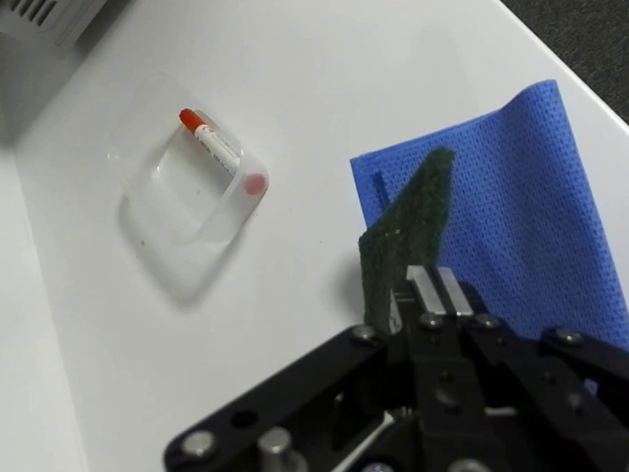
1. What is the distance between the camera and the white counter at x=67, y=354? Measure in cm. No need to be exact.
Approximately 57 centimetres.
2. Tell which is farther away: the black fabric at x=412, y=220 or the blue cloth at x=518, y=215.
The blue cloth.
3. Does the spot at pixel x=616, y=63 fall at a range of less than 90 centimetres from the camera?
No.
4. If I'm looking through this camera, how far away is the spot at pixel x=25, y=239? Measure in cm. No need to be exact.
Approximately 65 centimetres.
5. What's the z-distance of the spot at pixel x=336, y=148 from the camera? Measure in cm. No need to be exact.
Approximately 42 centimetres.
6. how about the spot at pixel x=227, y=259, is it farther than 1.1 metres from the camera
No.
